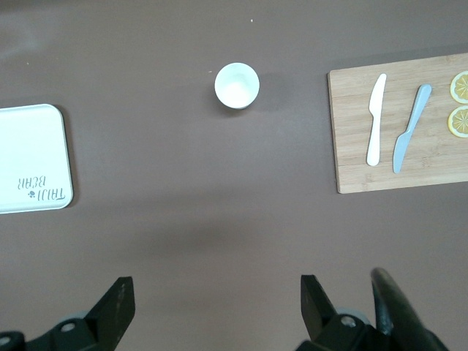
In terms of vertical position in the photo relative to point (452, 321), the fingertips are further up.
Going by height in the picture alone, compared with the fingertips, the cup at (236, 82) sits higher.
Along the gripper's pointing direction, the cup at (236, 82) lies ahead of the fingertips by 40 cm.
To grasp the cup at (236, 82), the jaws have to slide right.
